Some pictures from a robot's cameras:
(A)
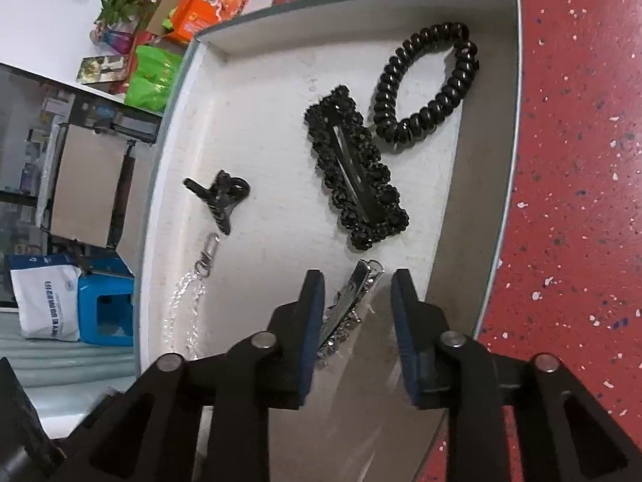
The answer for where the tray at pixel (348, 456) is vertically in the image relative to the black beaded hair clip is down.
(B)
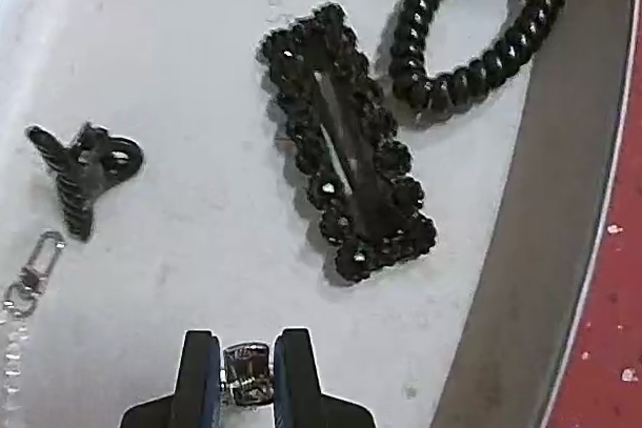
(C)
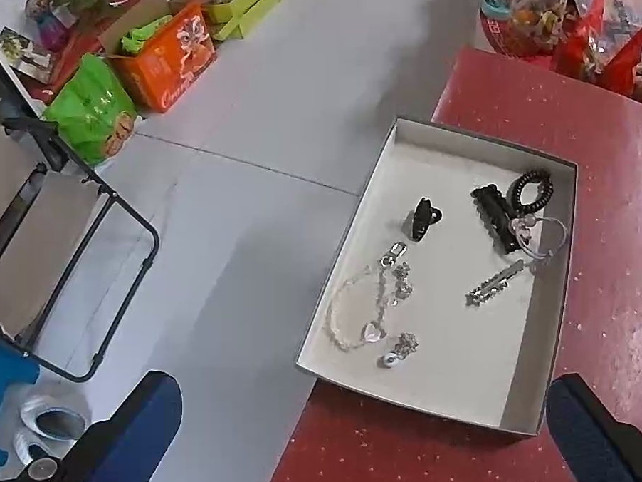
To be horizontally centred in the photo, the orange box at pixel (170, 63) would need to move right.
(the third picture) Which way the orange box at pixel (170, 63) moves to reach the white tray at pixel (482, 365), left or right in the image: right.
